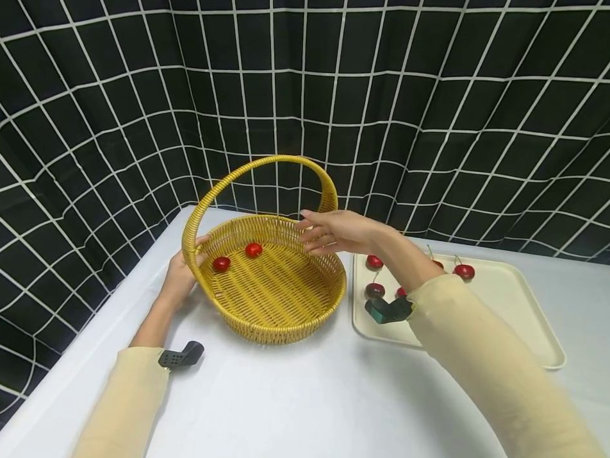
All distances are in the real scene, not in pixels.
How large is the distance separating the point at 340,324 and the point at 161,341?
27.6 centimetres

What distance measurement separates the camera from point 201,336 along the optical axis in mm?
473

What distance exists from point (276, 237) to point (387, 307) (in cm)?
30.3

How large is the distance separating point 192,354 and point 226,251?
9.10 inches

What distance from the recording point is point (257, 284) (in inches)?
21.74

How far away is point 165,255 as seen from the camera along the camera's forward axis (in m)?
0.595

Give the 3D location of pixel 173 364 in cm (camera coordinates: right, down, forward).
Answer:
(-17.6, 20.3, 39.4)

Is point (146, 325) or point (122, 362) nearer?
point (122, 362)

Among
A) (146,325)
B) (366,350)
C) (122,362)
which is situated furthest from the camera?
(366,350)

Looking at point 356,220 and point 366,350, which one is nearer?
point 356,220

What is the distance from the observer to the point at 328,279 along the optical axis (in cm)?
56.1

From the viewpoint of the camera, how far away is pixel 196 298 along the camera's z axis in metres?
0.520

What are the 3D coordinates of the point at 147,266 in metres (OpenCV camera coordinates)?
(-0.310, 0.081, 0.571)

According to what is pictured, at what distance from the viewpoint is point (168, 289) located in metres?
0.448

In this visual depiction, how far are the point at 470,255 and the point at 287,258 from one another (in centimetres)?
34.7

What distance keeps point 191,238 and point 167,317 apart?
0.161m

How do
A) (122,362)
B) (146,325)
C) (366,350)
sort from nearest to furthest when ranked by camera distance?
(122,362)
(146,325)
(366,350)

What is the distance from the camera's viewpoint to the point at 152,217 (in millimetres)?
676

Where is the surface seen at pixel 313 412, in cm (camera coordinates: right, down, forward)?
(1.1, 26.4, 39.9)

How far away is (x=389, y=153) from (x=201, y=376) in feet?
1.678

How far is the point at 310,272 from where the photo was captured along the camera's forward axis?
0.579m

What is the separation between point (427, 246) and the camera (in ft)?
2.042
